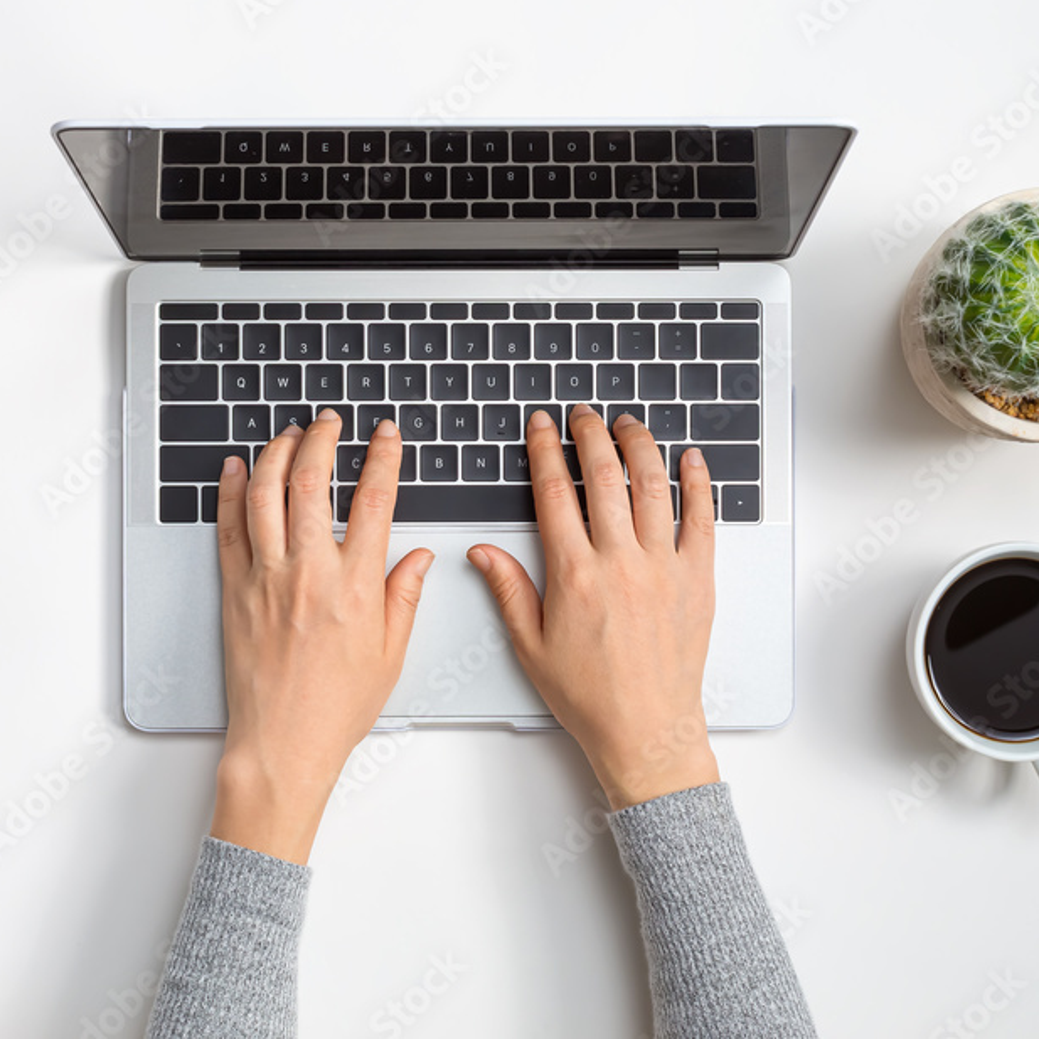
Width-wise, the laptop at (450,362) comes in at 0.302m.
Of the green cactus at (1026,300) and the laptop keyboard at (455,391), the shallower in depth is the green cactus.
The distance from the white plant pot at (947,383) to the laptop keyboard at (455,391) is 0.214m.
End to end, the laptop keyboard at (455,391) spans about 0.272m.
